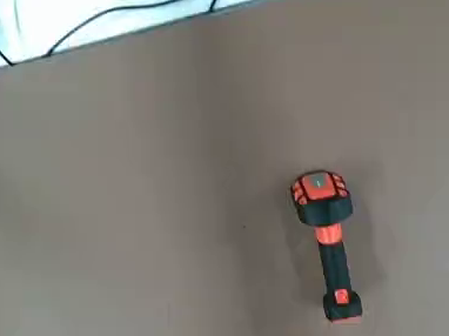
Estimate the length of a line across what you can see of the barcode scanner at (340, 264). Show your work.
True size ~ 19.5 cm
Opposite edges: (314, 172), (356, 318)
Size in pixels = sqrt((356 - 314)**2 + (318 - 172)**2) = 152 px
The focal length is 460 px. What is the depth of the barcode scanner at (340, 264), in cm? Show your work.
Distance from the camera = focal length * true size / size in pixels = 460 * 19.5 / 152 = 59.0 cm
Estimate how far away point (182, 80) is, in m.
0.631
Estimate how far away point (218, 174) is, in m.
0.634
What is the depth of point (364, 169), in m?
0.626
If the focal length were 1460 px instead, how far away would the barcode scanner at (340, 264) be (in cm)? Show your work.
Distance from the camera = focal length * true size / size in pixels = 1460 * 19.5 / 152 = 187.3 cm
